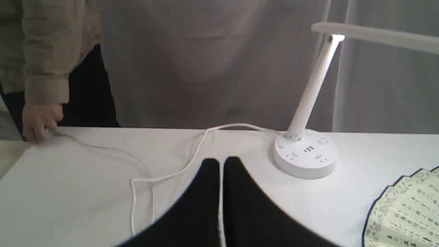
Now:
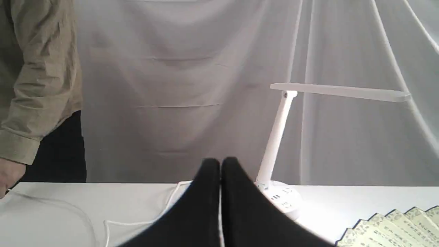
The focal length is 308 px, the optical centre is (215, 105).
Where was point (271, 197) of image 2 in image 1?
[304, 150]
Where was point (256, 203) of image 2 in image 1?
on the gripper
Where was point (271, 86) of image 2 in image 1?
[313, 27]
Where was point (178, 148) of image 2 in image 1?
[204, 81]
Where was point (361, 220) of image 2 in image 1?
[404, 176]
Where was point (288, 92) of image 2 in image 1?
[334, 36]
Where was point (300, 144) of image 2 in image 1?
[336, 78]
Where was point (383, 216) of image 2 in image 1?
[429, 172]
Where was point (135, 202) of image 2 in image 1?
[162, 149]
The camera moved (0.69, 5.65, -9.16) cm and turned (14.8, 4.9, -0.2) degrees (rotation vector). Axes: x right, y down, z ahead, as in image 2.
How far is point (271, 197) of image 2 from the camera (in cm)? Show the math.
Match in image 1: (304, 150)
Lens distortion: small
Without the rotation = (304, 150) rotated by (-14.8, -4.9, 0.2) degrees = (281, 235)
Parallax in y = 235 - 197 = 38 px
Pixels from centre = 235 - 105 = 130 px
Depth = (focal length * move down - pixels from centre * move ahead) / parallax = (308 * 5.65 - 130 * (-9.16)) / 38 = (1740.2 - (-1190.8)) / 38 = 2931 / 38 = 77.1 cm
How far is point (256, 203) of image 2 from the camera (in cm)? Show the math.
Match in image 1: it moves with the camera, so can't triangulate
Depth ≈ 8.2 cm
